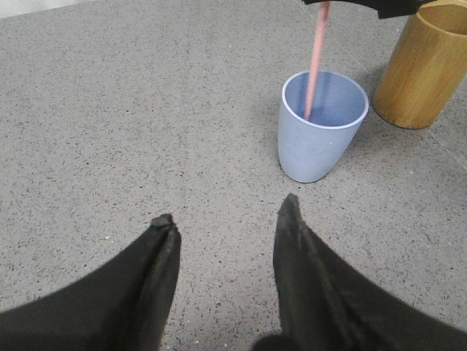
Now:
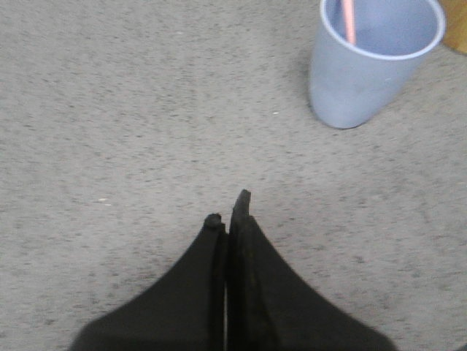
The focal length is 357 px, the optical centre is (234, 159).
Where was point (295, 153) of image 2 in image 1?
[267, 201]
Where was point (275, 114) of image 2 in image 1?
[252, 171]
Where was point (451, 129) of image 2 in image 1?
[391, 185]
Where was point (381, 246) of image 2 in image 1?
hidden
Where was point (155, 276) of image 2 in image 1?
hidden
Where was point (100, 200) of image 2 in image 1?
[105, 238]
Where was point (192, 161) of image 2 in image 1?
[183, 207]
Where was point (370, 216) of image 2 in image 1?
hidden
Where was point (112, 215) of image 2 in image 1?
[115, 249]
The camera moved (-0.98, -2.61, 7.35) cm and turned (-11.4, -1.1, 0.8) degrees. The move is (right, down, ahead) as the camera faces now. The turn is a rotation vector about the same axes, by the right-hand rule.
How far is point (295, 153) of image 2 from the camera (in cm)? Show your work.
Same point in image 1: (267, 201)
Lens distortion: small
Corrected for the turn = (267, 201) rotated by (11.4, 1.1, -0.8) degrees = (274, 129)
Disparity in y = 129 − 153 = -24 px
Pixels from centre = 129 − 159 = -30 px
Depth = (focal length × move down − pixels from centre × move ahead) ÷ disparity = (357 × (-2.61) − (-30) × 7.35) ÷ (-24) = (-931.77 − (-220.5)) ÷ (-24) = -711.27 ÷ (-24) = 29.6 cm
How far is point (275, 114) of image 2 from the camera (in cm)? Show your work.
Same point in image 1: (252, 171)
Lens distortion: small
Corrected for the turn = (252, 171) rotated by (11.4, 1.1, -0.8) degrees = (259, 99)
Disparity in x = 259 − 275 = -16 px
Pixels from centre = 259 − 234 = 25 px
Depth = (focal length × move right − pixels from centre × move ahead) ÷ disparity = (357 × (-0.98) − 25 × 7.35) ÷ (-16) = (-349.86 − 183.75) ÷ (-16) = -533.61 ÷ (-16) = 33.4 cm
